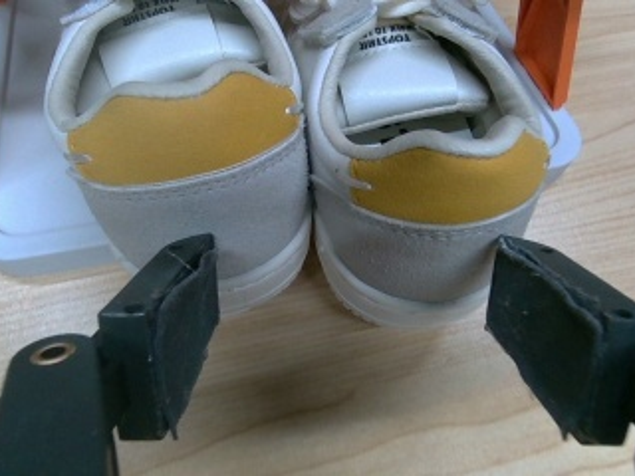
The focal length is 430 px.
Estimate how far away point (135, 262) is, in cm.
10.0
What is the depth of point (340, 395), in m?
0.136
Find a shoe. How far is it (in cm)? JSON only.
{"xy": [175, 112], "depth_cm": 7.4}
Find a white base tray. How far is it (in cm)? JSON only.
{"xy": [26, 225], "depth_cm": 14.8}
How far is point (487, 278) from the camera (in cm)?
10.0
